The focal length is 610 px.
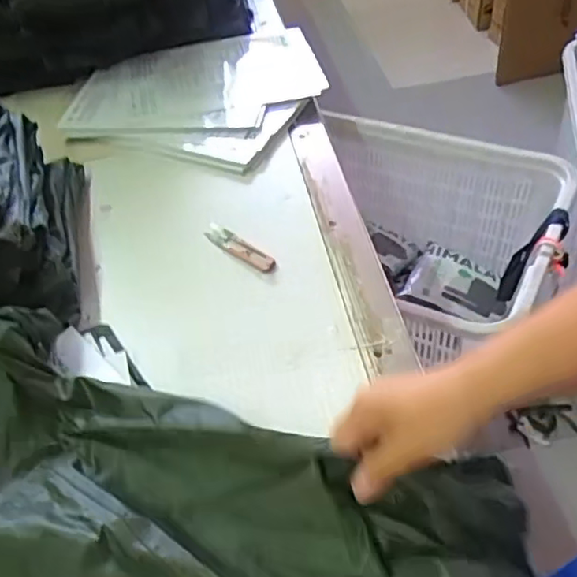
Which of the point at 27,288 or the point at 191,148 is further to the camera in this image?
the point at 191,148

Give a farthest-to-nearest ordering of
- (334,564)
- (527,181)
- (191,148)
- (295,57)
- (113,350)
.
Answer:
(527,181)
(295,57)
(191,148)
(113,350)
(334,564)

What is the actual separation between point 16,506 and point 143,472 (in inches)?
3.56

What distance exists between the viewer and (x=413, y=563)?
0.41 metres

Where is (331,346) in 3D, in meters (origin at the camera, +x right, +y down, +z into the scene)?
(0.040, 0.054, 0.569)

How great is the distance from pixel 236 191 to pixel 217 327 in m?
0.21

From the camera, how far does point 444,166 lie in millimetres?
1685

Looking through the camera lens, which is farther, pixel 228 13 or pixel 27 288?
pixel 228 13

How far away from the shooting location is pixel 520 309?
46.81 inches

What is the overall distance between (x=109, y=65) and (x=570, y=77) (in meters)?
1.62

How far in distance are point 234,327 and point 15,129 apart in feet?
1.18

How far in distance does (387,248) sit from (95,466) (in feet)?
4.46

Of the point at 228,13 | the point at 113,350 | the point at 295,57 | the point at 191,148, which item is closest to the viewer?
the point at 113,350

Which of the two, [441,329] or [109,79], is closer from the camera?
[109,79]

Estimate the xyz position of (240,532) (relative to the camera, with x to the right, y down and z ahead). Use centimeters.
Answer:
(-3.4, 17.3, 42.7)

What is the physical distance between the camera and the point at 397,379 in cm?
43.4

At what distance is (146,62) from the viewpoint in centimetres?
93.0

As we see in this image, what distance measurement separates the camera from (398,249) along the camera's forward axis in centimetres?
176.1

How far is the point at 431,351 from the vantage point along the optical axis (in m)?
1.27

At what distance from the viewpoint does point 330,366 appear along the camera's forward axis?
56.0cm

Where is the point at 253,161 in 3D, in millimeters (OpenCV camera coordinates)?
(-44, -160, 776)

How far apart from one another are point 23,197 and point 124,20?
38.0 cm

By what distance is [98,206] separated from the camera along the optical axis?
0.73 m
